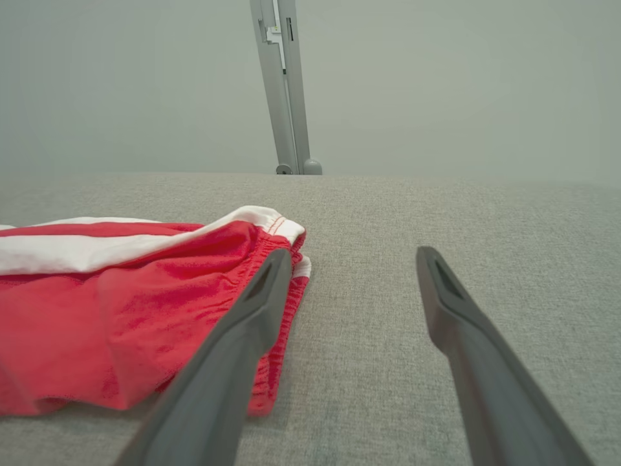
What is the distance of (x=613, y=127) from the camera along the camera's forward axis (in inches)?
20.52

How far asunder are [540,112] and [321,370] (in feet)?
2.056

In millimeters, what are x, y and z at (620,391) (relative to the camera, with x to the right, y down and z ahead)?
(155, 80, 141)

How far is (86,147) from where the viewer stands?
0.765 m

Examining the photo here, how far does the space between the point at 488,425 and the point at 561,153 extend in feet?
2.331

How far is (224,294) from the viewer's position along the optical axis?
17.1 cm

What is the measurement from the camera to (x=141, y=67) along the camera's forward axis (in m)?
0.630

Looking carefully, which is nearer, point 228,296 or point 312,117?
point 228,296

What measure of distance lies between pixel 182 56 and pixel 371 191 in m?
0.497

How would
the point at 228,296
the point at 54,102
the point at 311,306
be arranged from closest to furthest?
the point at 228,296 < the point at 311,306 < the point at 54,102

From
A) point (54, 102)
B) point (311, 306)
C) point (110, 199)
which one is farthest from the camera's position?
point (54, 102)

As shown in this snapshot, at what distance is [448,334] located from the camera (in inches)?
3.07

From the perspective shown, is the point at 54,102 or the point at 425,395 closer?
the point at 425,395

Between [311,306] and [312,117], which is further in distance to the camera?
[312,117]

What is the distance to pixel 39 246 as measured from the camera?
0.224 m

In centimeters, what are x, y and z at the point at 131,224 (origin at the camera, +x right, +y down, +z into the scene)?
(-12.7, -0.6, 23.7)

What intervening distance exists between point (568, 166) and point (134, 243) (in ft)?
2.418

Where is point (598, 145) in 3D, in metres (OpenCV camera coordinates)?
(0.547, -0.167, 0.545)

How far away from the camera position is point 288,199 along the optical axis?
0.321 m

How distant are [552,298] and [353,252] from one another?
0.444 ft

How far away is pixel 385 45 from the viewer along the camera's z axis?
0.536 metres

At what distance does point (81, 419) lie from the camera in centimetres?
16.3

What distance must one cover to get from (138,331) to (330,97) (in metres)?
0.563
